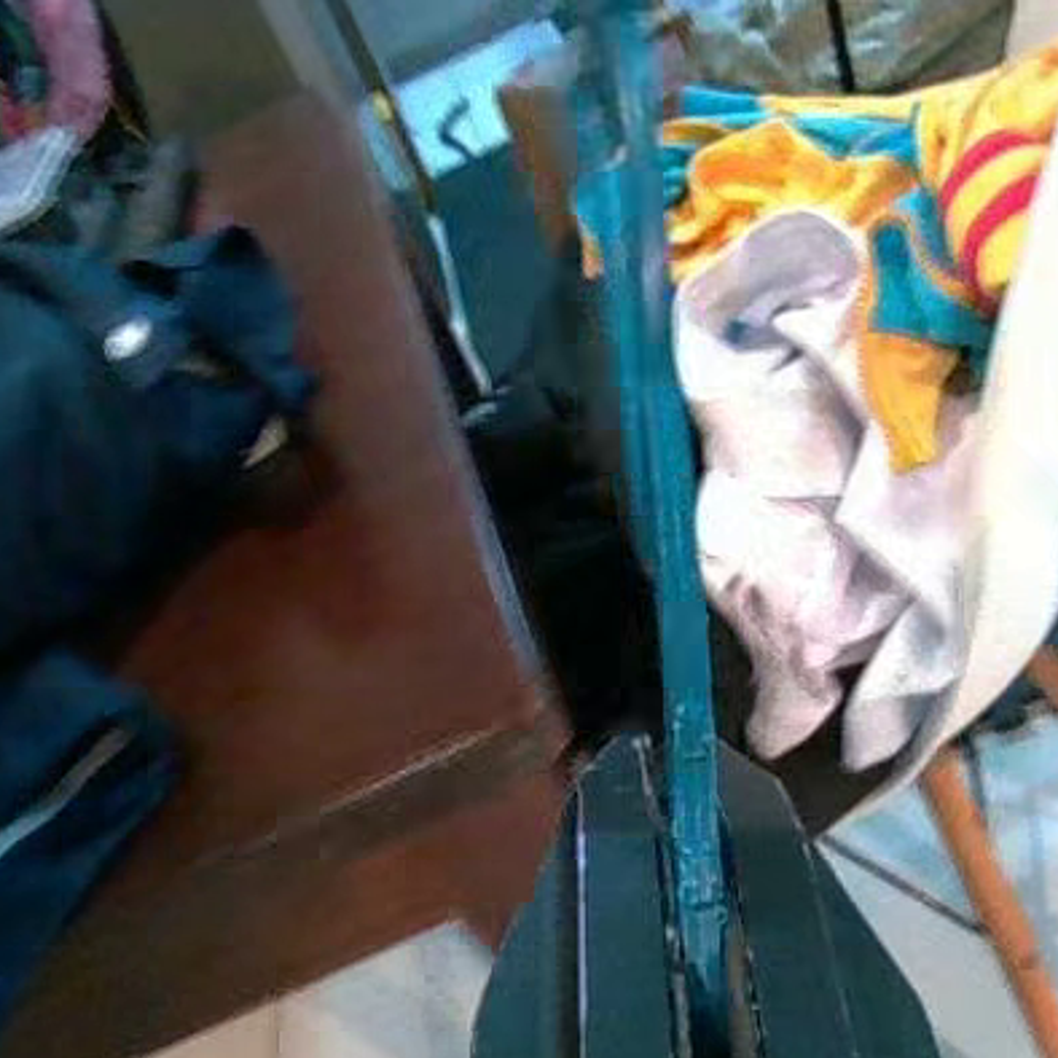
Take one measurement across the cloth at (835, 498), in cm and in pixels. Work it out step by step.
Real size ≈ 23.1 cm
Endpoints: (801, 209), (868, 764)
Apparent size = sqrt((868 - 801)^2 + (764 - 209)^2) = 559 px
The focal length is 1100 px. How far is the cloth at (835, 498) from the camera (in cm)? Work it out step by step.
Distance = focal length * real size / apparent size = 1100 * 23.1 / 559 = 45.5 cm
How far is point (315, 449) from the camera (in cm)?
37.8
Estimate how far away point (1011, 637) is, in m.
0.411
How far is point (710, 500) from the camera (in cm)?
43.5
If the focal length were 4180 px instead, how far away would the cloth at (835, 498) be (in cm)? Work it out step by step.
Distance = focal length * real size / apparent size = 4180 * 23.1 / 559 = 172.7 cm
